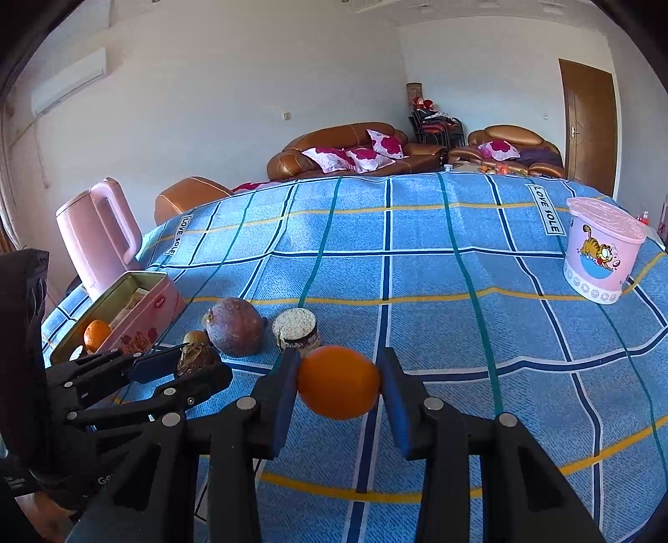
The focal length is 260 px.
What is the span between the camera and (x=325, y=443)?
0.435ft

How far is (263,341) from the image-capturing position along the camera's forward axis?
21.0 centimetres

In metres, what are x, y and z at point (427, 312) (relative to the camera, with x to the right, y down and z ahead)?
(0.074, 0.020, 0.201)

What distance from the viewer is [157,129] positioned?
4.889 ft

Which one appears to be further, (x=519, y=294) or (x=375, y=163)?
(x=375, y=163)

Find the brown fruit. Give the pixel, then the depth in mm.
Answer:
[194,357], 144 mm

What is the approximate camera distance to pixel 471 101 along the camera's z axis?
2713mm

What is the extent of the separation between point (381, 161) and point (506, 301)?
251.4 cm

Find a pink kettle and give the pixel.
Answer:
(98, 234)

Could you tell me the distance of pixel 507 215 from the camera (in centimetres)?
27.3

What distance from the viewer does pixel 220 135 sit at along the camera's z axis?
192.4 centimetres

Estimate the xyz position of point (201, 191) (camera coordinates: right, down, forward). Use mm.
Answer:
(-674, -481, 1085)

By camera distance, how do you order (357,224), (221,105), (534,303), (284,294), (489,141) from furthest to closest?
(489,141), (221,105), (357,224), (284,294), (534,303)

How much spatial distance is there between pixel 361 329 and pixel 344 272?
8.6 centimetres

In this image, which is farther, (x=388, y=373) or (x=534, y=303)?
(x=534, y=303)

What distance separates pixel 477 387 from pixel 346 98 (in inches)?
138.88

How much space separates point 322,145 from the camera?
7.794ft

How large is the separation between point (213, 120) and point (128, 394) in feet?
8.280

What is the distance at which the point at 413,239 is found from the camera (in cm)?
29.0

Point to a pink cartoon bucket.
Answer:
(601, 251)
